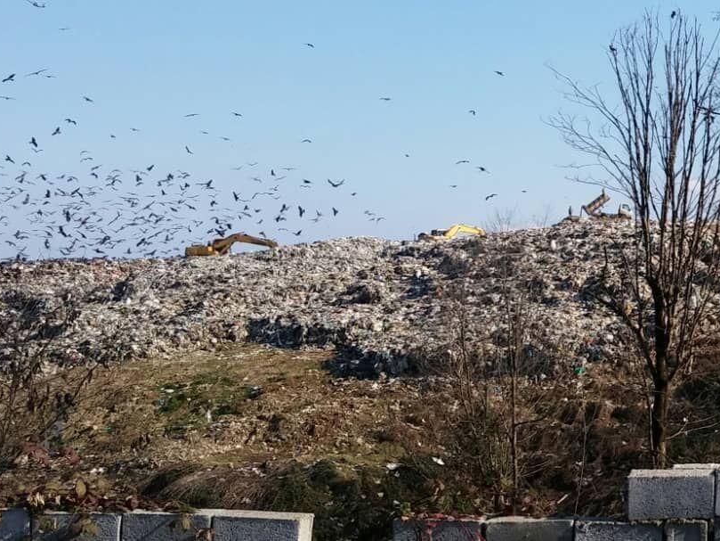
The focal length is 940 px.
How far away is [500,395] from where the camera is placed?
6.74m

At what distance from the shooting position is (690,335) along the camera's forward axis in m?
5.28

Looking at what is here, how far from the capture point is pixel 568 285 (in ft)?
41.6

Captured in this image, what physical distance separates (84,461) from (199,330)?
4271 millimetres

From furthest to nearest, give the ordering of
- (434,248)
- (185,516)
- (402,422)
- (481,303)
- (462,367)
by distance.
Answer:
(434,248) > (481,303) > (402,422) > (462,367) > (185,516)

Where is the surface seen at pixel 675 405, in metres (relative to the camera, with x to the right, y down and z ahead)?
(2.87, 1.22, 8.67)

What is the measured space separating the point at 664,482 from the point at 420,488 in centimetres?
351

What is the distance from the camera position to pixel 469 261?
13.2 meters

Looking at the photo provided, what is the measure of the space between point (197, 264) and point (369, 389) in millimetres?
7790

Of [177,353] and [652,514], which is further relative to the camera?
[177,353]

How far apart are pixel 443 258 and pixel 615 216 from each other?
138 inches

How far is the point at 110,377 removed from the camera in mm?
10428

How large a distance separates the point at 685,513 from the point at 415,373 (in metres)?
6.79

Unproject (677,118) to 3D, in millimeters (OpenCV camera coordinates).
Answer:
(1708, -819, 5141)

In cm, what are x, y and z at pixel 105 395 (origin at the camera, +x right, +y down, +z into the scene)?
(-271, 133, 997)

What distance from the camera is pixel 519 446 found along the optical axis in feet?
22.9

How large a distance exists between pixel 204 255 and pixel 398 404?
10769 millimetres

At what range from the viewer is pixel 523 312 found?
7.84 metres

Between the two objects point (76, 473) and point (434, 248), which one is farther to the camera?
point (434, 248)

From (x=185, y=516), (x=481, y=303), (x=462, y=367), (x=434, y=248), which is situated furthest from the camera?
(x=434, y=248)

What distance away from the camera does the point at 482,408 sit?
655 centimetres

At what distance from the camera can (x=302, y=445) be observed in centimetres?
883

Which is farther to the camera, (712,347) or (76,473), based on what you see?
(712,347)
